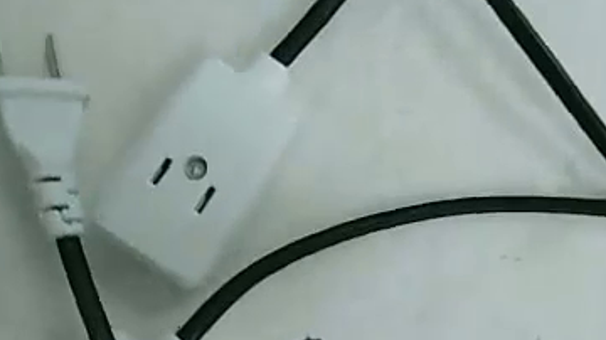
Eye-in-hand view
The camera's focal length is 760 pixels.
Taking the small white two-prong plug at (37, 113) as reference, does the white outlet socket at (187, 185) lie to the right or left of it in the picture?
right
To bring the white outlet socket at (187, 185) over to the small white two-prong plug at (37, 113), does the robot need to move it down or up in the image?
up
Would the white outlet socket at (187, 185) be too wide to fit between fingers spread 1 cm apart?
yes
